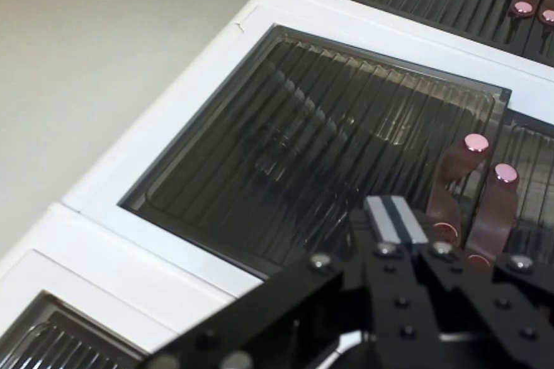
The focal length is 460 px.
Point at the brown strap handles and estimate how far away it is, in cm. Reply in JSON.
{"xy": [490, 220], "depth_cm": 27.0}
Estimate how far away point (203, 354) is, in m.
0.087
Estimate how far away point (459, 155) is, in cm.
29.6
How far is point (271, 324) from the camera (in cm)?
9.6
